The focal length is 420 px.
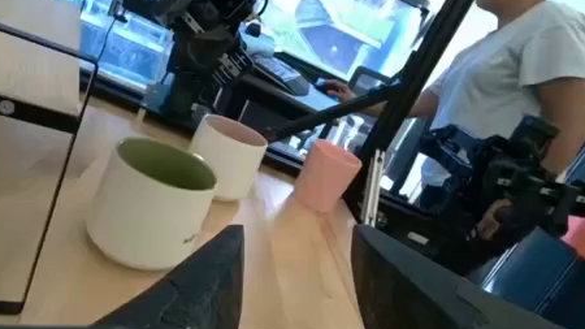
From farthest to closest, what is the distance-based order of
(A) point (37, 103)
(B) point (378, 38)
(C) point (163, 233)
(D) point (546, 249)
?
(B) point (378, 38)
(D) point (546, 249)
(C) point (163, 233)
(A) point (37, 103)

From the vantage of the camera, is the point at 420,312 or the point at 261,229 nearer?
the point at 420,312

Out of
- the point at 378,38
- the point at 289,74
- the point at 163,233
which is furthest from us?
the point at 378,38

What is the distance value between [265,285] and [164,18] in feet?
1.159

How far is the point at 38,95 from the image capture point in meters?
0.230

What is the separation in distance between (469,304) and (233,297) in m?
0.044

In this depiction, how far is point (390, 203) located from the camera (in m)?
0.863

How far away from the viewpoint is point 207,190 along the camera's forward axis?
1.191 ft

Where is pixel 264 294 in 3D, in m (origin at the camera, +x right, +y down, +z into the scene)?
(-0.029, 0.132, 0.426)

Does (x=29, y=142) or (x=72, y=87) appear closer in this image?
(x=72, y=87)

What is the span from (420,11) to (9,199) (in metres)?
3.514

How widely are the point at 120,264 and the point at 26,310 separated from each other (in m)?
0.093

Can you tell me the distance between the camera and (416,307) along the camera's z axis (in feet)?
0.238

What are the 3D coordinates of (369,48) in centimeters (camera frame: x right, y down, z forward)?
(61.1, -92.9, 344.7)

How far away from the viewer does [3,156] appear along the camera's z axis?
1.372 feet

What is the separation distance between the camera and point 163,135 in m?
0.678

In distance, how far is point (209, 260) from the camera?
8.0cm

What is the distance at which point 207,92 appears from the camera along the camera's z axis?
0.750 meters

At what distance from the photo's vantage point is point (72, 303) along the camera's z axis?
298 mm

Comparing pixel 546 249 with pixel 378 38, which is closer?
pixel 546 249

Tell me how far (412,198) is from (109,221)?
0.701m

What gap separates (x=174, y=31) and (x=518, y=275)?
2476 millimetres

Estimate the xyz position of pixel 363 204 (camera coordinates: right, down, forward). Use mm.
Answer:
(125, 73, 771)
